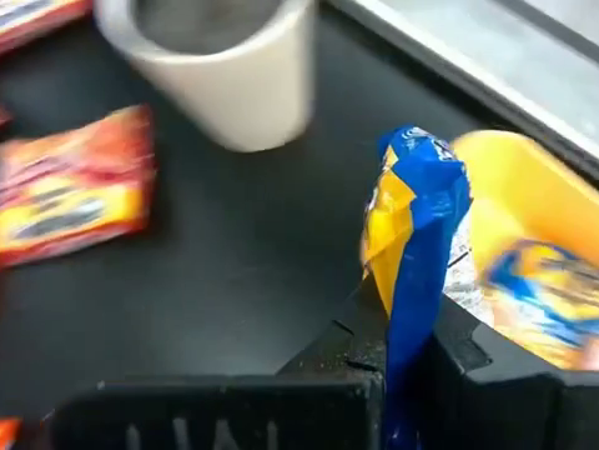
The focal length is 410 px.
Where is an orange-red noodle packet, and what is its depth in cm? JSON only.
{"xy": [74, 175], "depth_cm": 34.1}
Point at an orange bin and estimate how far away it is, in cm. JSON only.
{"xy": [534, 201], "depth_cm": 31.4}
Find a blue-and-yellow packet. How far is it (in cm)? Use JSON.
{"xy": [418, 205], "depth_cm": 6.5}
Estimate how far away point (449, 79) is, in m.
0.41
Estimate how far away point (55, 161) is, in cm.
34.5
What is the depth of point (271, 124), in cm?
34.6
